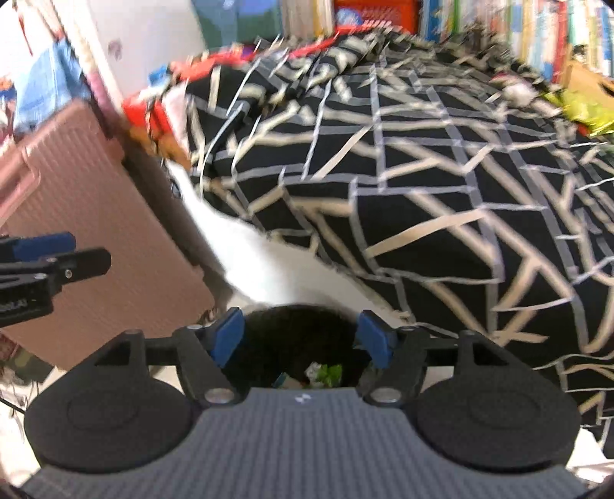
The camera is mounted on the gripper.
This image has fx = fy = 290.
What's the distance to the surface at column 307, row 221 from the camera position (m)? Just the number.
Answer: 0.271
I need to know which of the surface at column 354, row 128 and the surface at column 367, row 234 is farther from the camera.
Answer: surface at column 354, row 128
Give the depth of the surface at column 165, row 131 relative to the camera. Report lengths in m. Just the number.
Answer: 0.390
